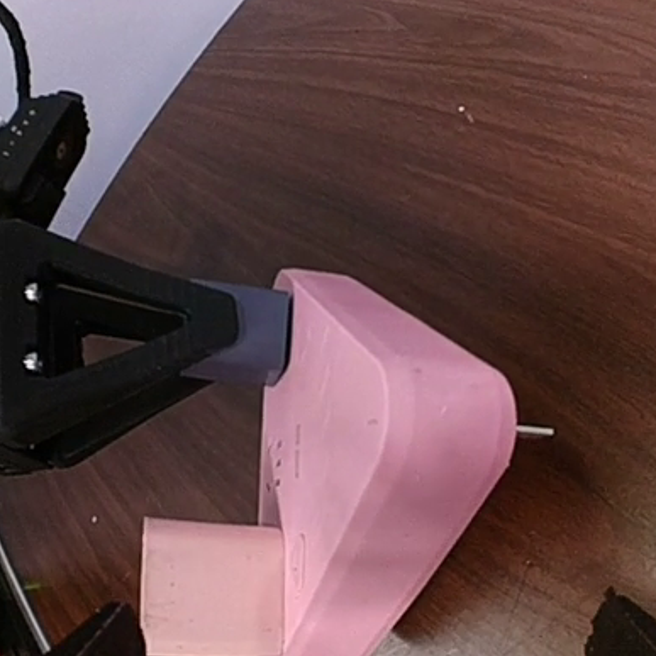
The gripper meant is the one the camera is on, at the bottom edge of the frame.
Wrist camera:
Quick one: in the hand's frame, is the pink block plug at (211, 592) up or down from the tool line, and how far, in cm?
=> down by 3.9 cm
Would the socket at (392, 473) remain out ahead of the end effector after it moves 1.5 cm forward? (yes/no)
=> yes
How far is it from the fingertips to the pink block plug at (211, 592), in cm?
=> 7.2 cm
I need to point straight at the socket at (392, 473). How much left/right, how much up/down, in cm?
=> right by 0.5 cm, then up by 1.6 cm
